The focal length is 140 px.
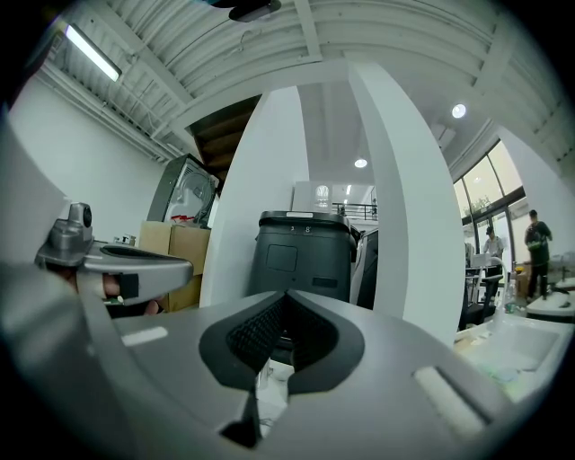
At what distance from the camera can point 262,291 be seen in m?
0.648

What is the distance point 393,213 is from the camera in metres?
0.367

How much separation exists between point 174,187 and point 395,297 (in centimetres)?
176.9

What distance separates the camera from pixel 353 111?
3.286m

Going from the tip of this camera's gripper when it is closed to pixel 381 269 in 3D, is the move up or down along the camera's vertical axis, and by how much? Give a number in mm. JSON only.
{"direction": "down", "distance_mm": 106}

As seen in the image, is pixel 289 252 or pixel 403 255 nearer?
pixel 403 255

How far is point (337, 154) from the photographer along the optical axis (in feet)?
15.944

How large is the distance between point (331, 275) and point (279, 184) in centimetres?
113.5

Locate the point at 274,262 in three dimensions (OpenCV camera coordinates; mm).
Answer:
(-62, 183, 670)

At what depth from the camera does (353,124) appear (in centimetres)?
367.3

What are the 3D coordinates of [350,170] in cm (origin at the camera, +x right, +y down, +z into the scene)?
(273.8, -241.0, 531.4)

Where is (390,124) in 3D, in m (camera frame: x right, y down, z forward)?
(0.381, -0.376, 0.360)

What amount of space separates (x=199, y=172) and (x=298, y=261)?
5.092 ft

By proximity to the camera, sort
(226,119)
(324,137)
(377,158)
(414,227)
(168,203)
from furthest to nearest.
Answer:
(324,137)
(226,119)
(168,203)
(377,158)
(414,227)

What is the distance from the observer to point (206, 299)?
639mm

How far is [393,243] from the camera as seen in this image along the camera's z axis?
1.195 ft

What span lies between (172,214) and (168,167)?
71.8cm

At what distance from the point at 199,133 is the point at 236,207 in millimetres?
1875

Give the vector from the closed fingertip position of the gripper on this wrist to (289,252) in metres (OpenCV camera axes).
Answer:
(0.021, 0.073, 0.558)

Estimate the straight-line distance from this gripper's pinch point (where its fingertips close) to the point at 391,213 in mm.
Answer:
460

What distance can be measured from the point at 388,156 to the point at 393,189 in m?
0.124

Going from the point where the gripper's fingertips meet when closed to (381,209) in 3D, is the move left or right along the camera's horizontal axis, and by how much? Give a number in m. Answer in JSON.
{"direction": "right", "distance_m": 0.387}

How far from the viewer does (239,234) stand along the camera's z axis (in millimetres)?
857

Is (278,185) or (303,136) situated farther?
(303,136)

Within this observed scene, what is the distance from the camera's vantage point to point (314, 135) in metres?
4.420

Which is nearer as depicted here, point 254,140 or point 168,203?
point 254,140

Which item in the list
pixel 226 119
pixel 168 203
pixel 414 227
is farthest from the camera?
pixel 226 119
